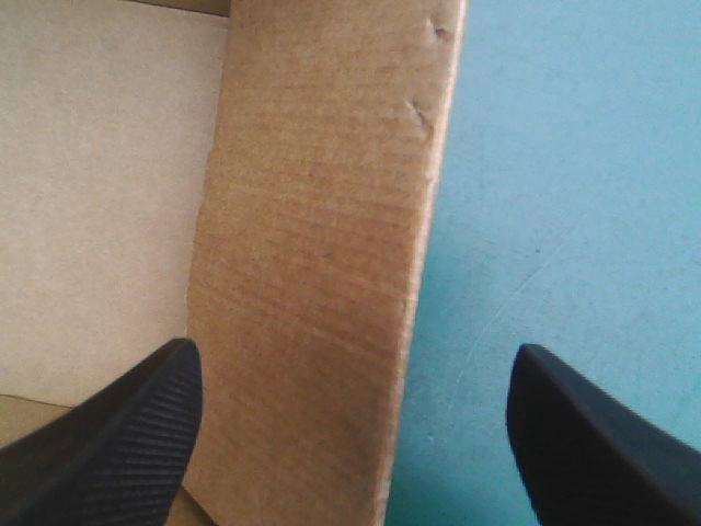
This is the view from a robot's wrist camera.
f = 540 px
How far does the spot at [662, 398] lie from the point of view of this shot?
approx. 23.3 cm
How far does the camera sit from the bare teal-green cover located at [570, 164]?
approx. 23.3 cm
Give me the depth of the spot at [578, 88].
approx. 23.2 cm
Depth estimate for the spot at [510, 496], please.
approx. 23.5 cm
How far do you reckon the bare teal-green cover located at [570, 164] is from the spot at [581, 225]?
approx. 2.6 cm
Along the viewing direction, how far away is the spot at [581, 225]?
approx. 23.3 cm
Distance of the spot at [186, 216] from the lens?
approx. 23.5 cm
